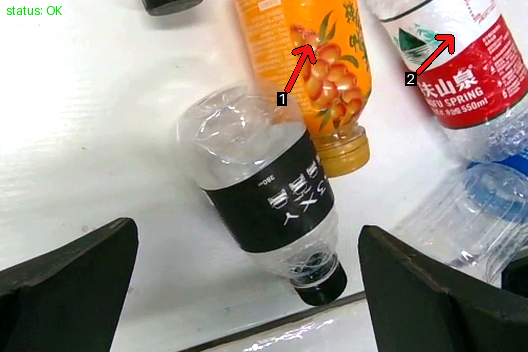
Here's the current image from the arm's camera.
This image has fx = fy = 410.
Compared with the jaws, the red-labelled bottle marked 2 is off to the right.
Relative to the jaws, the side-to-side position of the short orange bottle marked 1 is 0.028m to the right.
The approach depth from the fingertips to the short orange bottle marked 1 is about 0.096m.
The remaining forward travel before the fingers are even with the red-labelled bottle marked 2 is 0.142m.
